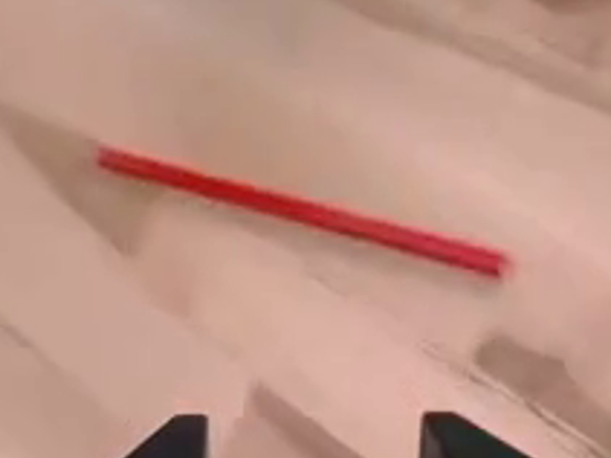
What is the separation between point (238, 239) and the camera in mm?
329

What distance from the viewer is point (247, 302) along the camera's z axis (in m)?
0.324

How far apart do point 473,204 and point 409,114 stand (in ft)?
0.120

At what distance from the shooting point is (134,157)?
350 mm

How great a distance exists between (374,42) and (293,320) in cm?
9.6

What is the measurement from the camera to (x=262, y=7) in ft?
1.104

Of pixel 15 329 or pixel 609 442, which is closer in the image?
pixel 609 442

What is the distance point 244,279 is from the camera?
0.326m

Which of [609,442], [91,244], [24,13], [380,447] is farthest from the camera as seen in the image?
[24,13]

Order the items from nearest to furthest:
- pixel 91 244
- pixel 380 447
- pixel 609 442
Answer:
1. pixel 609 442
2. pixel 380 447
3. pixel 91 244

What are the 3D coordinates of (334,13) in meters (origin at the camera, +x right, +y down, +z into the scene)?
(0.009, -0.072, 0.324)

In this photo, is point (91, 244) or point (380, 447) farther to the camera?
point (91, 244)

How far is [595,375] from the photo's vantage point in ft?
0.895

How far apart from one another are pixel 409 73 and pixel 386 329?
0.082 metres

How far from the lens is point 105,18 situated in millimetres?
367

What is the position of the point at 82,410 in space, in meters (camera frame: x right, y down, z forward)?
(-0.085, 0.069, 0.349)

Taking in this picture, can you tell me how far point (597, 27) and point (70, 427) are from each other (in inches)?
9.04

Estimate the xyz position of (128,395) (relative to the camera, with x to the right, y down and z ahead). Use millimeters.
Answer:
(-66, 62, 340)

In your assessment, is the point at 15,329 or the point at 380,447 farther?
the point at 15,329

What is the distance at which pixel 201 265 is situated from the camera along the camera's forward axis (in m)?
0.334

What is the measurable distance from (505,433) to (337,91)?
0.405ft

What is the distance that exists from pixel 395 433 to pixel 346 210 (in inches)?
2.91

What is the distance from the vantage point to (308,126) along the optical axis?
322mm
